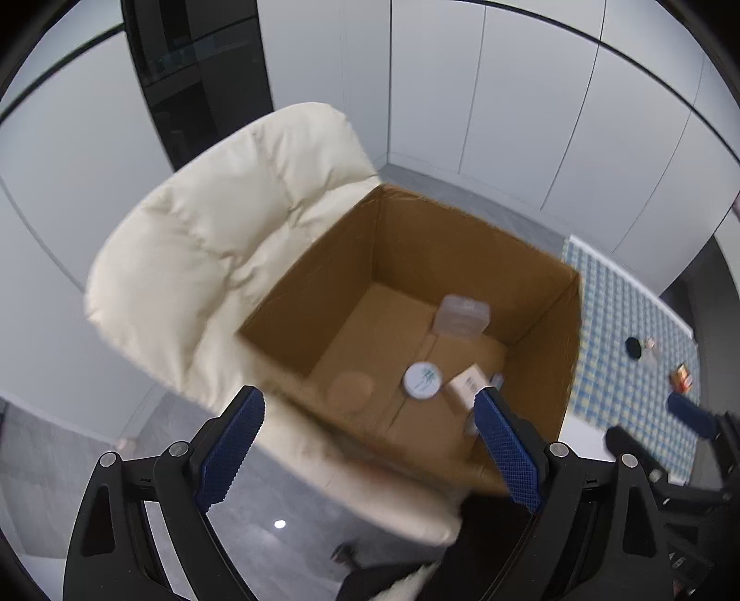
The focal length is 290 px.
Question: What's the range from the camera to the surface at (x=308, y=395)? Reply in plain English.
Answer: Seen from the camera, the surface at (x=308, y=395) lies at a depth of 214 mm.

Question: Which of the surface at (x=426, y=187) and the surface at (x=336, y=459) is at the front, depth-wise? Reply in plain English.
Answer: The nearer to the camera, of the surface at (x=426, y=187) and the surface at (x=336, y=459), is the surface at (x=336, y=459).

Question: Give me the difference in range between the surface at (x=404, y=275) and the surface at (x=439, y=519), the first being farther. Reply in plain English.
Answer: The depth offset of the surface at (x=404, y=275) relative to the surface at (x=439, y=519) is 223 mm.

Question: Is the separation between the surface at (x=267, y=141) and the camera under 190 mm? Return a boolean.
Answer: false

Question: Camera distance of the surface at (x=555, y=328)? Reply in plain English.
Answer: The range from the camera to the surface at (x=555, y=328) is 306 mm.

